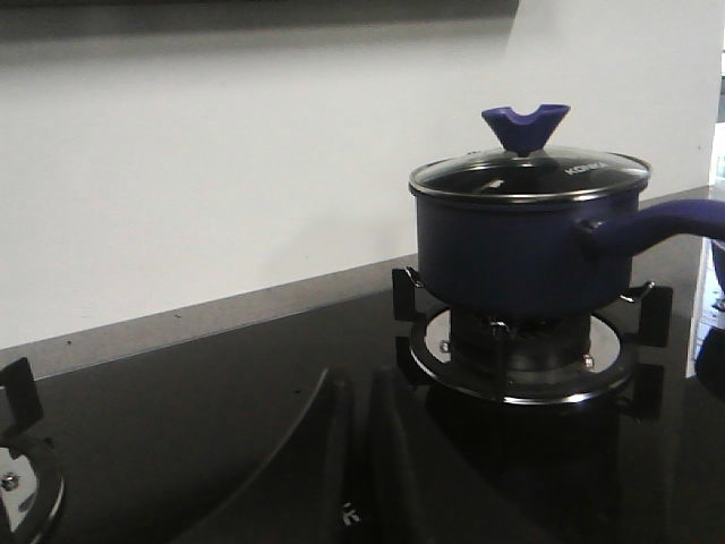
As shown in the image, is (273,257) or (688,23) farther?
(688,23)

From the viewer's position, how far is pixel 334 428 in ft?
0.280

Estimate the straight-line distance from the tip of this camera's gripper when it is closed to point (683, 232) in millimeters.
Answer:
237

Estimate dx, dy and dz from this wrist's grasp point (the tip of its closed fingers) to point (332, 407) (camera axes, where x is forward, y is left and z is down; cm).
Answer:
(-2.5, 0.5, -0.7)

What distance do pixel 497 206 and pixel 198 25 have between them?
356 millimetres

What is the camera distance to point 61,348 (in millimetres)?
530

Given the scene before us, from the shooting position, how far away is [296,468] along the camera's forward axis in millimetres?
74

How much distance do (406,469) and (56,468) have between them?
36.2 cm

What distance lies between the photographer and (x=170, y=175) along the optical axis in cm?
55.8

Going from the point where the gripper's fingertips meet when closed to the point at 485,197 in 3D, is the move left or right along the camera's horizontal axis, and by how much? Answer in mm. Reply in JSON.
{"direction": "right", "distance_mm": 77}

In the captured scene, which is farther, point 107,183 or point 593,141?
point 593,141

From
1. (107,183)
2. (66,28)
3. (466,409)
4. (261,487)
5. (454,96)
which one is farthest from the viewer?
(454,96)

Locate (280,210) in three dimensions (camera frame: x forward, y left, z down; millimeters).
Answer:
(618, 92, -43)

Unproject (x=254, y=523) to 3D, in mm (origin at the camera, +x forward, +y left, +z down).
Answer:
(61, 12, 30)

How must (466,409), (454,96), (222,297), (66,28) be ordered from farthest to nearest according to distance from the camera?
(454,96)
(222,297)
(66,28)
(466,409)

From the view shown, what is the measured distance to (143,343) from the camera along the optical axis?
1.721ft

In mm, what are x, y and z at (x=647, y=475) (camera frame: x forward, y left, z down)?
(319, -161, 128)

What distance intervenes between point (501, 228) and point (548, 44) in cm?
45.7

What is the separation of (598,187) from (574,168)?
0.033 metres

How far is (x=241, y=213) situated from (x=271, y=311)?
0.112m

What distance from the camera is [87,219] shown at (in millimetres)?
538

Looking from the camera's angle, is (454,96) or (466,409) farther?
(454,96)

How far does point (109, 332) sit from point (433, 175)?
1.184ft

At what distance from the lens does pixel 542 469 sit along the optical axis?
329 millimetres

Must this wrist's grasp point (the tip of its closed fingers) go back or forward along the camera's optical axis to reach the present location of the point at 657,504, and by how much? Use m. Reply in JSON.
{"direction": "forward", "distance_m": 0.183}

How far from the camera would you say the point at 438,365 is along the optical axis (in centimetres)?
43.2

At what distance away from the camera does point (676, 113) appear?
2.734 ft
